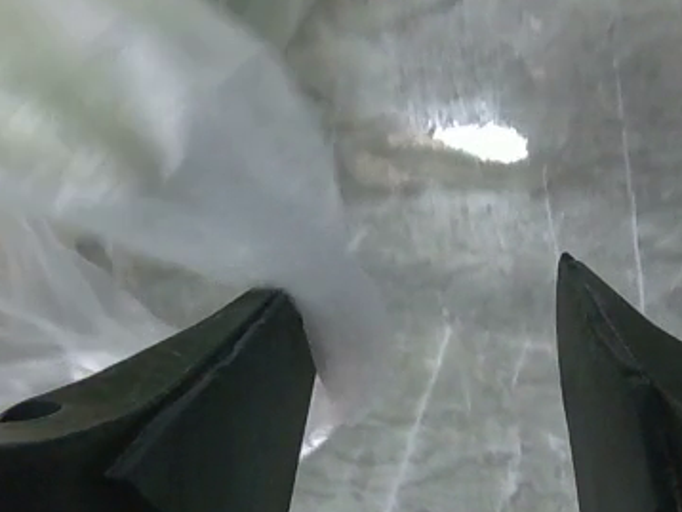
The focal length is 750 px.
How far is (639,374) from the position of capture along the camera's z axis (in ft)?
0.28

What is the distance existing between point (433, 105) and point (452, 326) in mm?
69

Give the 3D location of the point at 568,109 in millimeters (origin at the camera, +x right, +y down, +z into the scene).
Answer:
(59, -38, 188)

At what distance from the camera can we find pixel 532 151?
0.648ft

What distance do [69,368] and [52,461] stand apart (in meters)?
0.25

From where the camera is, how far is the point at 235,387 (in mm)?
99

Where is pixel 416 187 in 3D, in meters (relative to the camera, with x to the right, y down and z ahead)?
(0.022, -0.020, 0.219)

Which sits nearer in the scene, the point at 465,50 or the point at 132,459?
the point at 132,459

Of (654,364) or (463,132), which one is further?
(463,132)

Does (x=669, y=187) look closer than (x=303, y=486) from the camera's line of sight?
Yes

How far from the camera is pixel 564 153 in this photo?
193 millimetres

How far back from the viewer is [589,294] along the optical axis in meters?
0.12

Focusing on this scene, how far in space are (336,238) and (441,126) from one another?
52mm

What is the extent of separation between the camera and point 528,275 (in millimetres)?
212

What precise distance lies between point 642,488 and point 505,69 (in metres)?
0.14

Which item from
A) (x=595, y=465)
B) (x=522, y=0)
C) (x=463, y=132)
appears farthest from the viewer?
(x=463, y=132)

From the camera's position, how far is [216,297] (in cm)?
27.3

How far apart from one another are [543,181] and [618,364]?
11.8cm

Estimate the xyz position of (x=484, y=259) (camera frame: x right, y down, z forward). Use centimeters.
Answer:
(4.2, 0.1, 21.8)

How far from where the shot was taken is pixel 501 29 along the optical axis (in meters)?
0.19

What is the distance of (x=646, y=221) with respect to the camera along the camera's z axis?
18.9 centimetres

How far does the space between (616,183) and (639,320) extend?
0.310 ft

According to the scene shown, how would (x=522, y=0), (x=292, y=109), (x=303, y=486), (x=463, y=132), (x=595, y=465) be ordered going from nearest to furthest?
(x=595, y=465), (x=522, y=0), (x=463, y=132), (x=292, y=109), (x=303, y=486)
